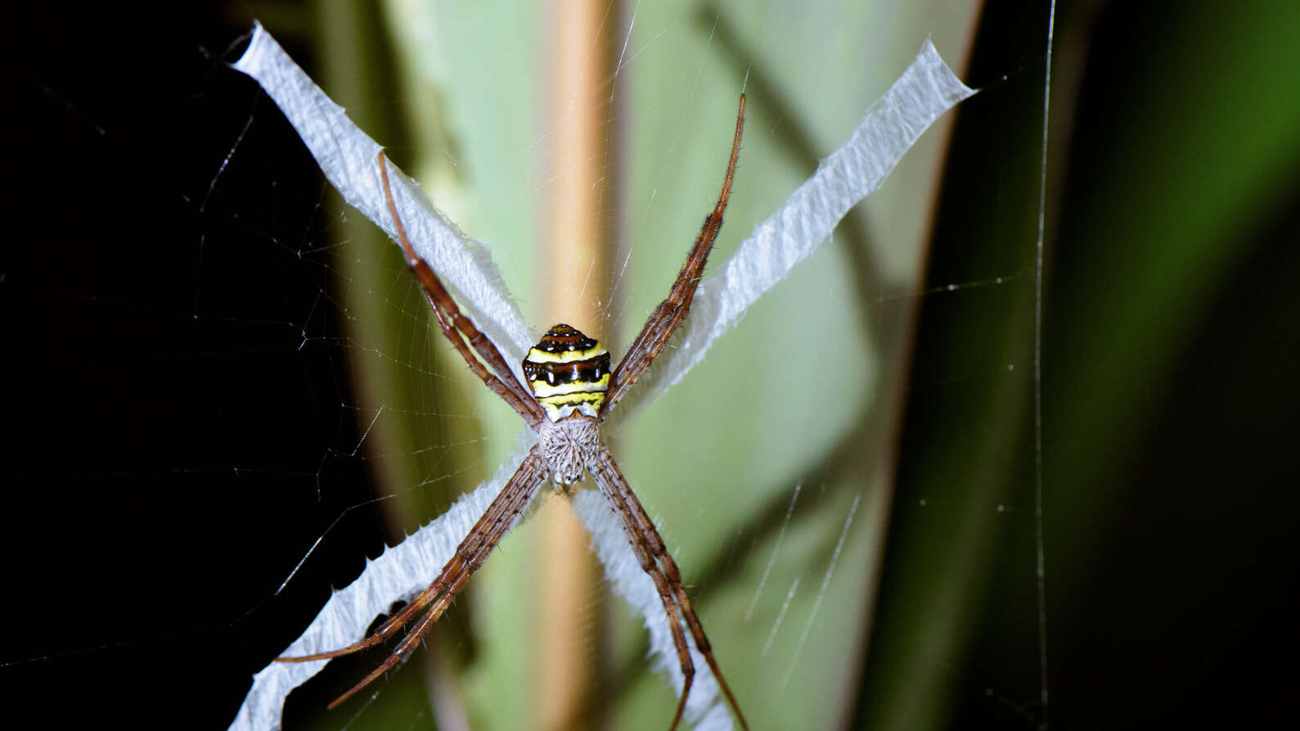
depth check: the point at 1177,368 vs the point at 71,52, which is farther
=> The point at 1177,368
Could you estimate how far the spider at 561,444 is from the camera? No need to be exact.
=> About 7 cm
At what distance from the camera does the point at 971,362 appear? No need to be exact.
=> About 8 cm
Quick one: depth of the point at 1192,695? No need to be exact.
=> About 8 cm
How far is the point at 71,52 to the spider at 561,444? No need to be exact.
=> About 4 cm
